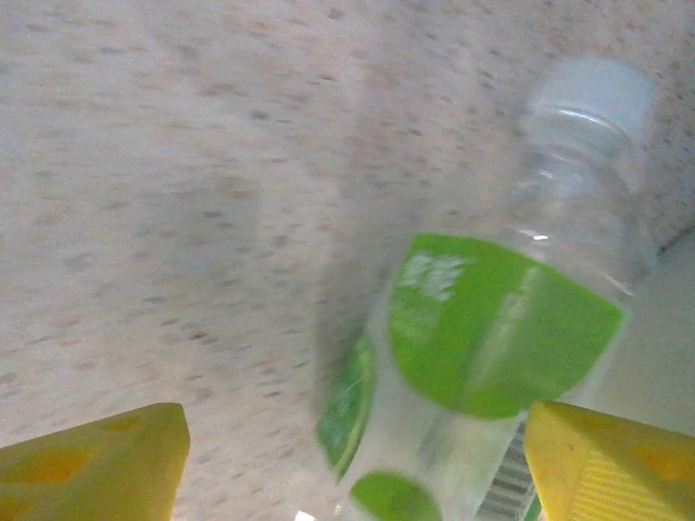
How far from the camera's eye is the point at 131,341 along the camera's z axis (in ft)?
0.415

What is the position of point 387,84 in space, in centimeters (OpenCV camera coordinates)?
(1.3, -6.0, 14.1)

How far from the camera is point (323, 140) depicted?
0.137m

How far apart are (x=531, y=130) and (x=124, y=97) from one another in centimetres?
13.9

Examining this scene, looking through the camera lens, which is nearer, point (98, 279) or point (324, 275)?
point (98, 279)

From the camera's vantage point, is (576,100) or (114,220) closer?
(114,220)

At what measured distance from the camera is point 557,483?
0.263 ft

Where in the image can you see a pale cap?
[592,98]

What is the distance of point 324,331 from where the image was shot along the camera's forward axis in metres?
0.144

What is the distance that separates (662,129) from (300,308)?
17.2cm

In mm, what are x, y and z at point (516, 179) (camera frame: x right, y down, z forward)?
(63, -32, 160)

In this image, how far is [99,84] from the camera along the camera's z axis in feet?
0.381

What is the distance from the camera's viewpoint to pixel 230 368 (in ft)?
0.447

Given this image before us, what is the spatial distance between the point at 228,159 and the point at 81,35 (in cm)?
4.9

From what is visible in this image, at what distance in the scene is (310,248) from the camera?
14.0 cm

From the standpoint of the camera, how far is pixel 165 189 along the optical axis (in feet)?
0.408

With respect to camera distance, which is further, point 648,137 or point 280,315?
point 648,137

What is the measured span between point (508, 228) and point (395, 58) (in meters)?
0.073
